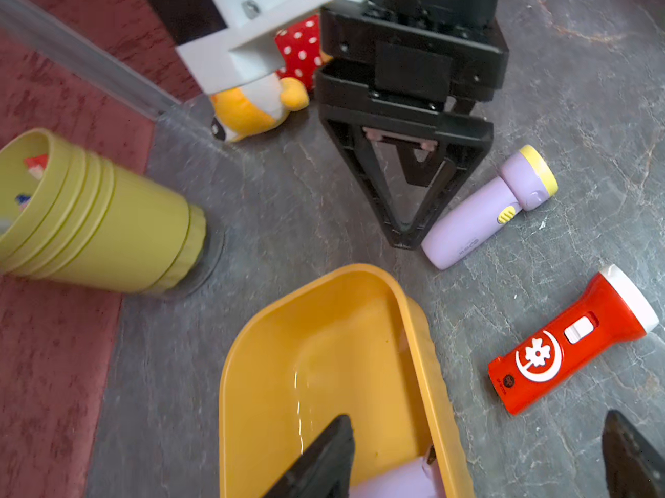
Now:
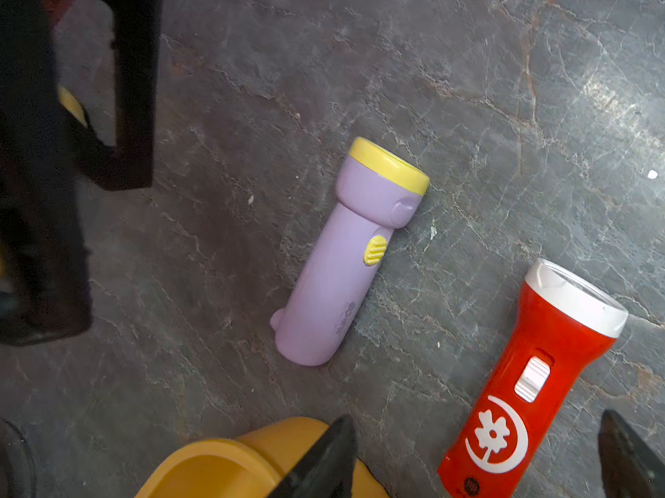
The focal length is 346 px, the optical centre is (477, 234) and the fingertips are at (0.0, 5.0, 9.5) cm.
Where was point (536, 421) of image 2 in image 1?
[570, 359]
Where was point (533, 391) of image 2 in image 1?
[576, 336]
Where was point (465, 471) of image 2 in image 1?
[508, 369]
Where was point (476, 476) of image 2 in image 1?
[515, 376]
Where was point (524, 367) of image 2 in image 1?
[576, 320]
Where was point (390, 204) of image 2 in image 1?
[530, 190]
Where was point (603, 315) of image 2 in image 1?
[645, 313]
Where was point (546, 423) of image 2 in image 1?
[575, 366]
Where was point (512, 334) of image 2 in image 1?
[575, 302]
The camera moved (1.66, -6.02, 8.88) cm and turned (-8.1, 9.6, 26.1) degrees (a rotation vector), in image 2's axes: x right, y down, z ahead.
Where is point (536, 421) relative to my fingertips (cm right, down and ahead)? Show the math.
Match in image 1: (570, 359)
Lens distortion: small
With the camera's turn undone = (570, 359) rotated by (8.1, -9.6, -26.1) degrees = (541, 267)
Shift in y = 267 - 421 = -154 px
Pixels from centre = 267 - 234 = 33 px
Depth = (focal length · move down - pixels from centre · move ahead) / shift = (346 · (-6.02) - 33 · 8.88) / (-154) = (-2082.92 - 293.04) / (-154) = -2375.96 / (-154) = 15.4 cm
Right of the camera ≈ 2.6 cm
Down from the camera ≈ 7.8 cm
From the fingertips = (right, down, depth) - fingertips = (2.6, 7.8, 15.4) - (0.0, 5.0, 9.5) = (2.6, 2.8, 5.9) cm
Would closing now pinch that exact spot? no
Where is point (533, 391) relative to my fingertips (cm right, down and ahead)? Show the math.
Match in image 1: (576, 336)
Lens distortion: small
With the camera's turn undone = (576, 336) rotated by (8.1, -9.6, -26.1) degrees = (538, 246)
Shift in y = 246 - 391 = -145 px
Pixels from centre = 246 - 234 = 12 px
Depth = (focal length · move down - pixels from centre · move ahead) / shift = (346 · (-6.02) - 12 · 8.88) / (-145) = (-2082.92 - 106.56) / (-145) = -2189.48 / (-145) = 15.1 cm
Right of the camera ≈ 2.4 cm
Down from the camera ≈ 6.5 cm
From the fingertips = (right, down, depth) - fingertips = (2.4, 6.5, 15.1) - (0.0, 5.0, 9.5) = (2.4, 1.5, 5.6) cm
Would closing now pinch that exact spot? no
